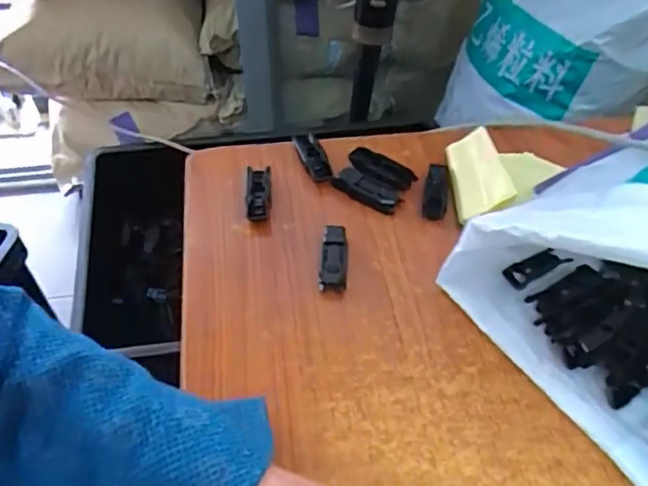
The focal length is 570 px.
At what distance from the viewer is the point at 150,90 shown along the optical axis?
48.56 inches

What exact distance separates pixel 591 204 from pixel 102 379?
30.6 cm

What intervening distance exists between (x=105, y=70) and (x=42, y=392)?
3.369 ft

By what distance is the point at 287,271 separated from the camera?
17.69 inches

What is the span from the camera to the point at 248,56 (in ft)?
4.194

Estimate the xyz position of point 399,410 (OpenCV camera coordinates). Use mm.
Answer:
(50, 112, 377)

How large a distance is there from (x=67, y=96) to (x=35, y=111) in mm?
301

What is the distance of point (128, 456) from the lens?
0.894ft

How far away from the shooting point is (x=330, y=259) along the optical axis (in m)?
0.446

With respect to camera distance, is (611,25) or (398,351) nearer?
(398,351)

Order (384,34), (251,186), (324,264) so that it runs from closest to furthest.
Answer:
(324,264) → (251,186) → (384,34)

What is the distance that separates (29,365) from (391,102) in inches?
47.08

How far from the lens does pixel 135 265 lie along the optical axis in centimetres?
98.9

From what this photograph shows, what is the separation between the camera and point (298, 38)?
47.62 inches

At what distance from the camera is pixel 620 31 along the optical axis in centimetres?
69.8

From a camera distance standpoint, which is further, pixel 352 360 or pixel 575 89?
pixel 575 89

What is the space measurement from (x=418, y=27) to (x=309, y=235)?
0.922 meters

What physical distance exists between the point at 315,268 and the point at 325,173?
109 millimetres

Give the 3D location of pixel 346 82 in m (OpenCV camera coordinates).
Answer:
(0.052, -0.360, 1.294)

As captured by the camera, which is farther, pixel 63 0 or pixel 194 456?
pixel 63 0

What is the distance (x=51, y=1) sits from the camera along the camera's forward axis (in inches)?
46.95

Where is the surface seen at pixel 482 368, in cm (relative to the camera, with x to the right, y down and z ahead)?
(11.1, 8.8, 39.5)

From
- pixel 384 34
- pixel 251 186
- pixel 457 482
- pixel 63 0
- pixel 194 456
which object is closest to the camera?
pixel 194 456
